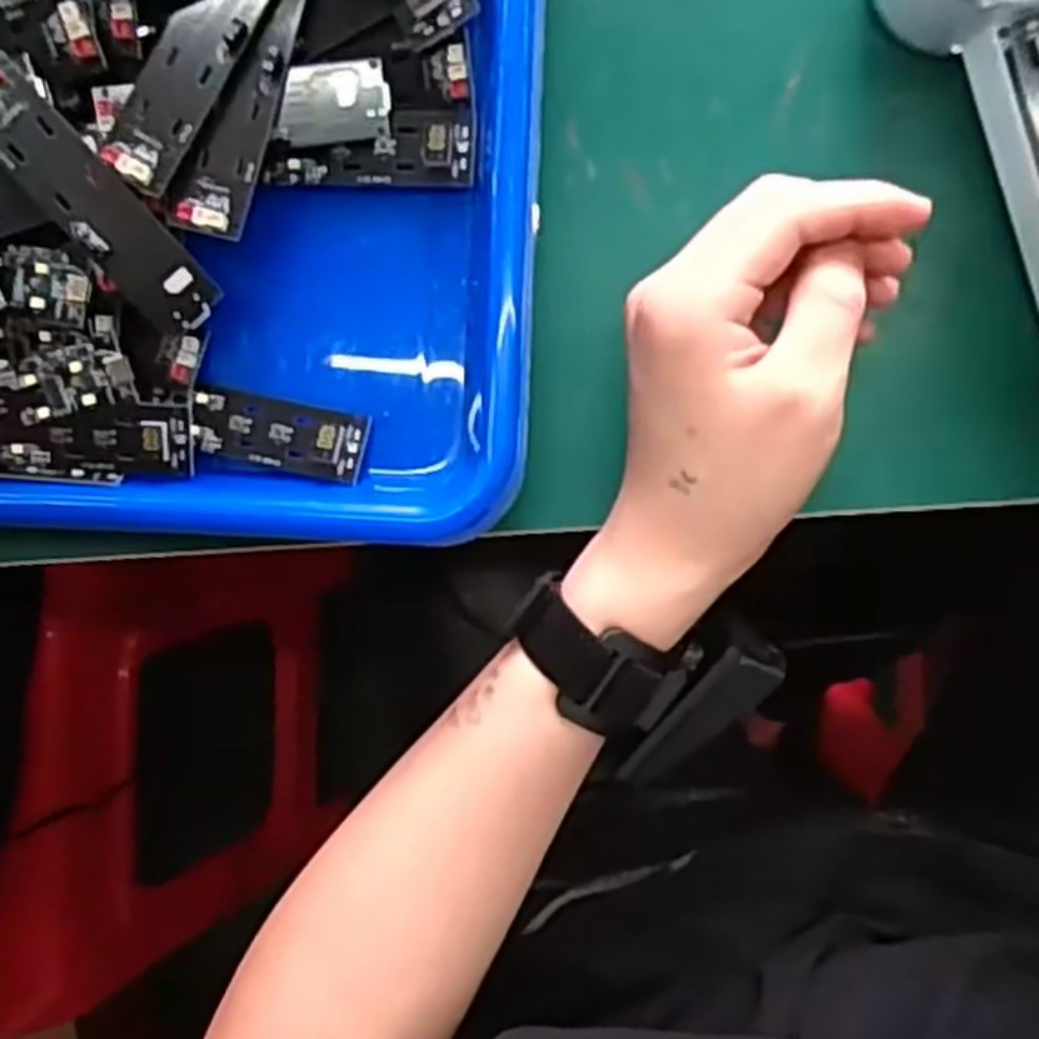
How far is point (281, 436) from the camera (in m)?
0.345
